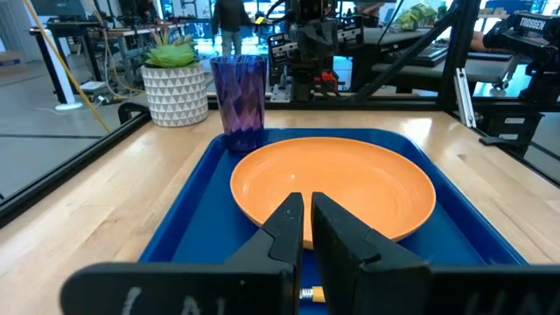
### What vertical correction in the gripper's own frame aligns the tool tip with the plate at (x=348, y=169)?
109 millimeters down

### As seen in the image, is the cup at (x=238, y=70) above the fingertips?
yes

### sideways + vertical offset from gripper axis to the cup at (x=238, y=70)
78 millimeters to the left, 38 millimeters up

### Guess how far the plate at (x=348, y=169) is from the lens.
around 446 millimeters

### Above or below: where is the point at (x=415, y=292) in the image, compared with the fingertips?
below

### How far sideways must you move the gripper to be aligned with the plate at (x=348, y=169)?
93 millimeters to the right

